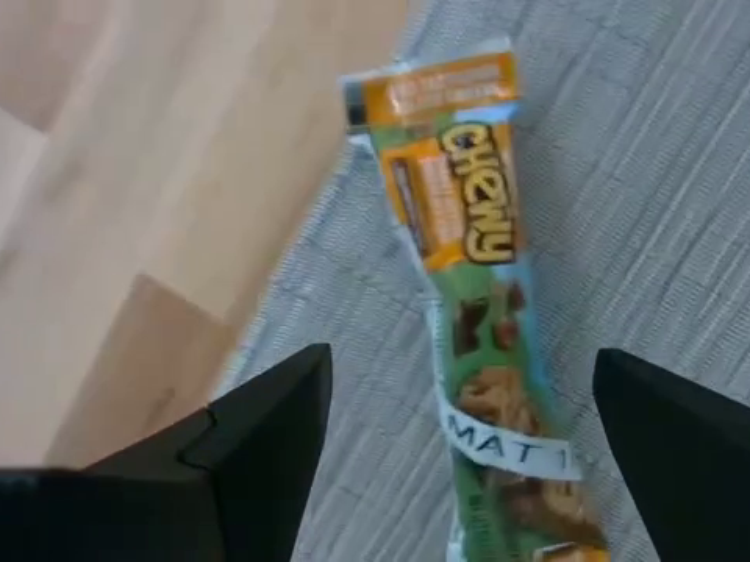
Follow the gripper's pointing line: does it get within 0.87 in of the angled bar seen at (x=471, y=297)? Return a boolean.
true
